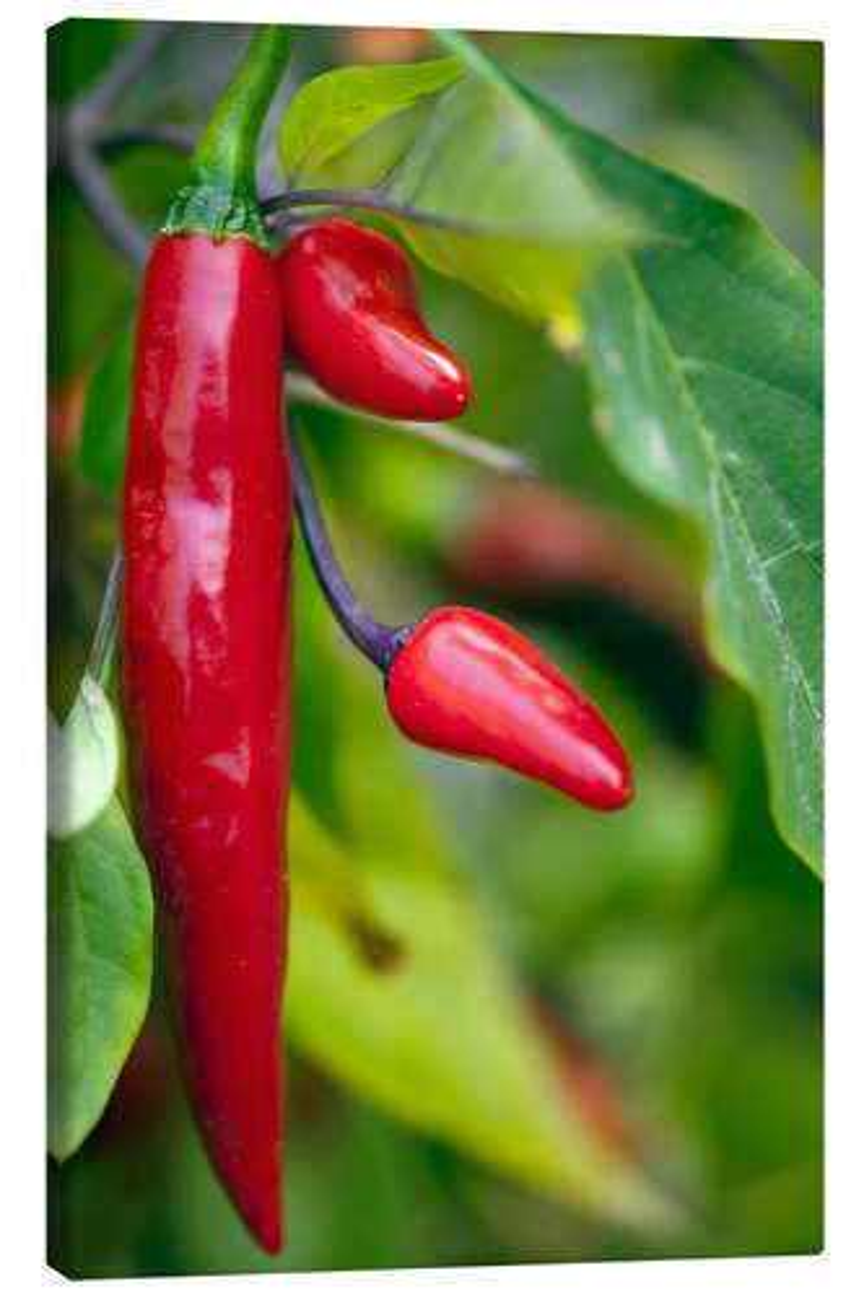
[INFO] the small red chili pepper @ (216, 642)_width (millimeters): 13
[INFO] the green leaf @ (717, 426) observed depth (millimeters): 273
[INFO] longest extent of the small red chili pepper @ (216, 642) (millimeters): 97
